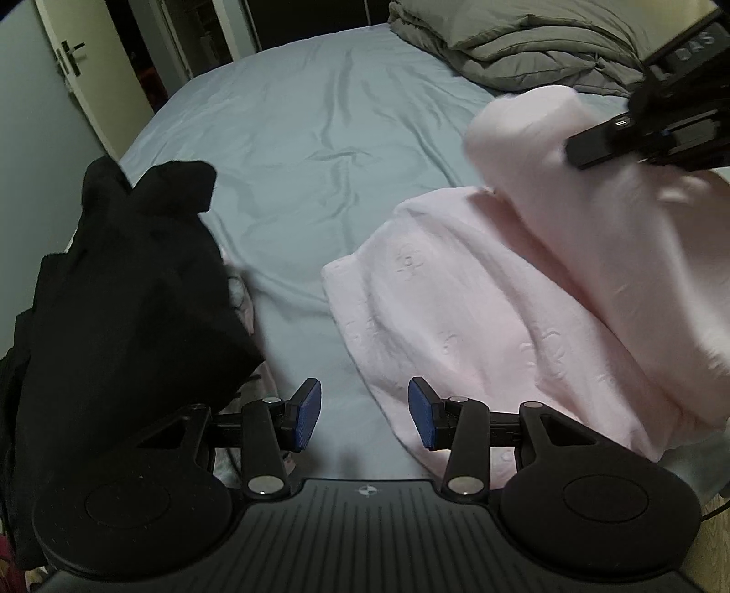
Pixel <590, 277> sits 18 cm from the camera.
The distance from the camera to pixel <390, 374> is 24 cm.
Between pixel <510, 95> and pixel <590, 277>, the distance is 54 cm.
Of the two, pixel <424, 301> and pixel <454, 94>, the one nearest the camera is pixel <424, 301>.
Looking through the camera, pixel <238, 241> is about 37 cm away.
Seen from the camera, pixel <440, 78> lies at a depth of 60 cm.
The camera's distance to pixel <510, 95> comes out to 52 cm.
